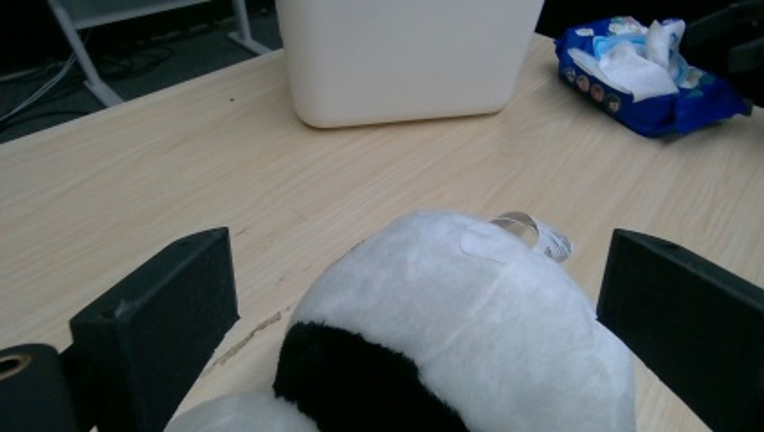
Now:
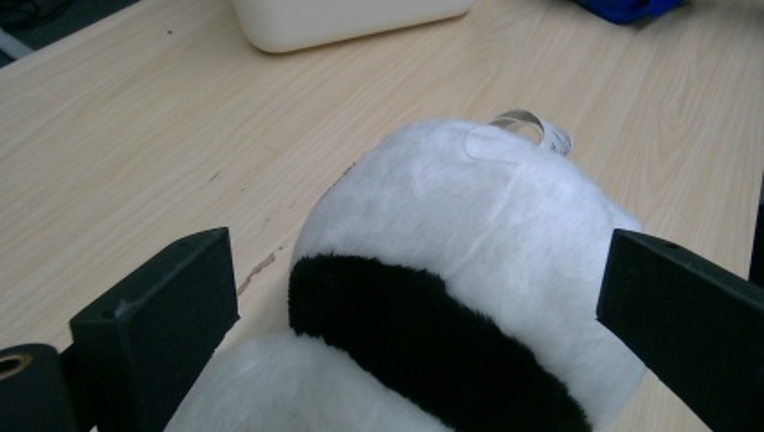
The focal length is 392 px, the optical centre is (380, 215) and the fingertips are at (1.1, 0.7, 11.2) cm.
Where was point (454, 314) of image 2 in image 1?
[424, 401]
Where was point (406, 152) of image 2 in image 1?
[407, 238]
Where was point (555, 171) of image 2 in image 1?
[542, 276]
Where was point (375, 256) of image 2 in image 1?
[360, 332]
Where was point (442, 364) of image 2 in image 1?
out of view
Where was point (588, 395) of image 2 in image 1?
out of view
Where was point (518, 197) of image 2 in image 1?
[500, 295]
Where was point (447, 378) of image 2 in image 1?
out of view
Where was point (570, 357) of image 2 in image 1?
out of view
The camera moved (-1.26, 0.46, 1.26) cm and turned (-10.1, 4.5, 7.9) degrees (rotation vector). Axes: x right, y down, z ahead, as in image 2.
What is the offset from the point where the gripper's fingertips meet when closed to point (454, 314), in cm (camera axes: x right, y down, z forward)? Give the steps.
Same point in image 1: (424, 401)
Lens distortion: small
With the camera's turn undone = (424, 401) rotated by (10.1, -4.5, -7.9) degrees = (410, 316)
Shift in x = 410 - 454 = -44 px
Pixels from centre = 410 - 380 = 30 px
Depth = (focal length * move right - pixels from centre * move ahead) / shift = (392 * (-1.26) - 30 * 1.26) / (-44) = (-493.92 - 37.8) / (-44) = -531.72 / (-44) = 12.1 cm
Right of the camera = (x - centre x) * depth / focal length = (454 - 380) * 12.1 / 392 = 2.3 cm
Down from the camera = (y - centre y) * depth / focal length = (314 - 215) * 12.1 / 392 = 3.1 cm
Offset = (right, down, depth) - fingertips = (2.3, 3.1, 12.1) - (1.1, 0.7, 11.2) = (1.2, 2.4, 0.9) cm
Between the fingers? no
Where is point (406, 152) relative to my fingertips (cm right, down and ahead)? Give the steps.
Same point in image 1: (407, 238)
Lens distortion: small
With the camera's turn undone = (407, 238) rotated by (10.1, -4.5, -7.9) degrees = (374, 167)
Shift in x = 374 - 406 = -32 px
Pixels from centre = 374 - 380 = -6 px
Depth = (focal length * move right - pixels from centre * move ahead) / shift = (392 * (-1.26) - (-6) * 1.26) / (-32) = (-493.92 - (-7.56)) / (-32) = -486.36 / (-32) = 15.2 cm
Right of the camera = (x - centre x) * depth / focal length = (406 - 380) * 15.2 / 392 = 1.0 cm
Down from the camera = (y - centre y) * depth / focal length = (152 - 215) * 15.2 / 392 = -2.4 cm
Offset = (right, down, depth) - fingertips = (1.0, -2.4, 15.2) - (1.1, 0.7, 11.2) = (-0.1, -3.1, 4.0) cm
Between the fingers? no
